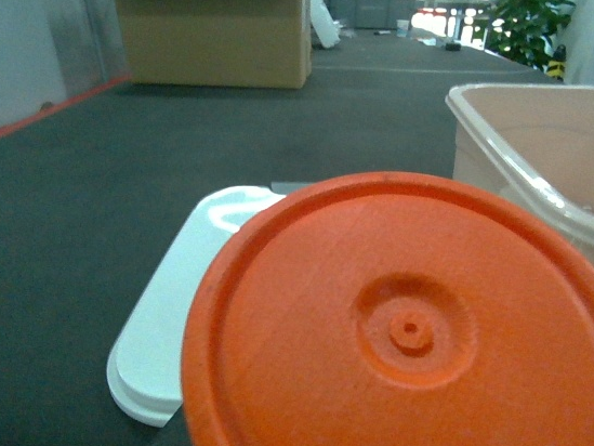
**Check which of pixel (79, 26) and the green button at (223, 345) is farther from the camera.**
no green button visible

